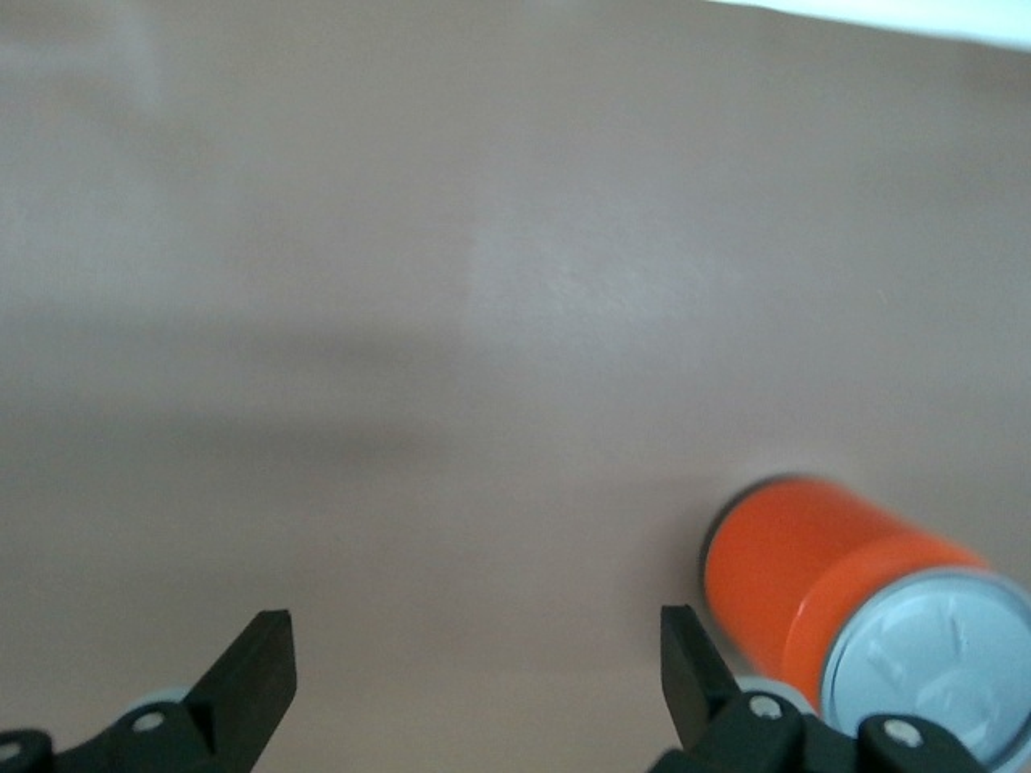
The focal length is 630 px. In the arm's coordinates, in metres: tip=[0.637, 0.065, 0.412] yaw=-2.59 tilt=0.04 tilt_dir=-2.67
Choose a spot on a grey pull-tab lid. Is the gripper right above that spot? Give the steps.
Grey pull-tab lid: pixel (936, 648)
Spot straight below the gripper: (486, 400)
Error right in the picture ≈ 0.299 m
Error up in the picture ≈ -0.145 m
Picture right, in the arm's axes = (cos(yaw), sin(yaw)) = (cos(-2.59), sin(-2.59)) = (-0.852, -0.524)
Picture up, in the arm's axes = (-sin(yaw), cos(yaw)) = (0.524, -0.852)
Move = error right * picture right + error up * picture up = 0.299 * (-0.852, -0.524) + (-0.145) * (0.524, -0.852) = (-0.331, -0.033) m
Goal = tip + move = (0.637, 0.065) + (-0.331, -0.033) = (0.306, 0.032) m
Distance to move = sqrt((-0.331)^2 + (-0.033)^2) = 0.333 m
Lined up (within 0.02 m)? 0.333 >= 0.02, so no
